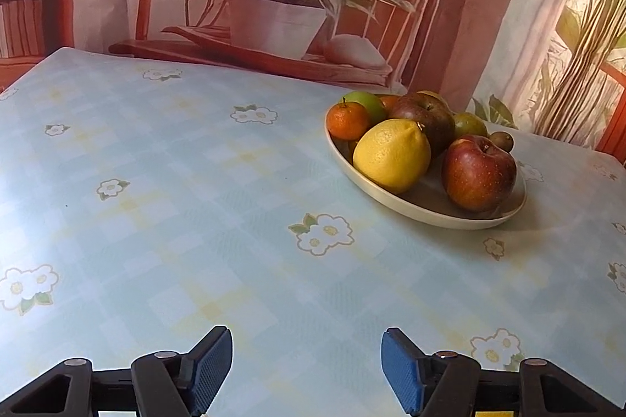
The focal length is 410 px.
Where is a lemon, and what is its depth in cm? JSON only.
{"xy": [393, 155], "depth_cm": 28.4}
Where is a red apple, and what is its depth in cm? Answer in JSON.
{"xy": [478, 172], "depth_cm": 29.1}
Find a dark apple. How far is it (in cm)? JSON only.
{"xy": [421, 108], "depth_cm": 32.5}
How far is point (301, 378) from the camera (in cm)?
21.1
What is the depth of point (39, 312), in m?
0.204
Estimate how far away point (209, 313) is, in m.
0.229
